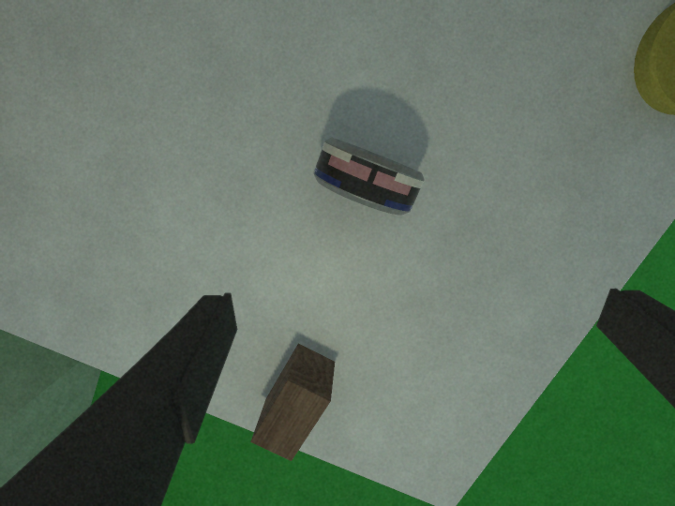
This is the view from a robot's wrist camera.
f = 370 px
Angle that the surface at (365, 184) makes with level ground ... 3 degrees
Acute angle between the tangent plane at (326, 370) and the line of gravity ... 0 degrees
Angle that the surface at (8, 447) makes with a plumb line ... 0 degrees
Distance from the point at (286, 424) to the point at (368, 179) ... 24 centimeters
